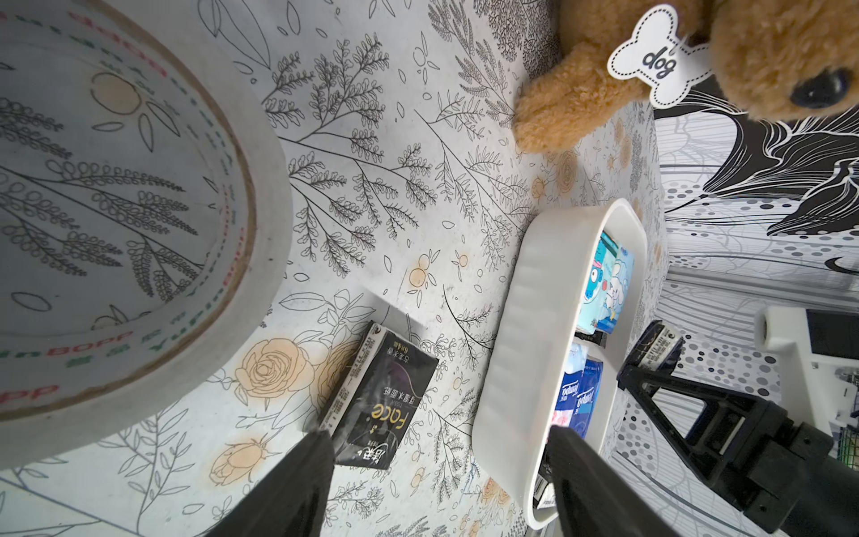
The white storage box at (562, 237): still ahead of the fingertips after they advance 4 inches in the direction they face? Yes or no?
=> yes
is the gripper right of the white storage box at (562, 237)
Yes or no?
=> no
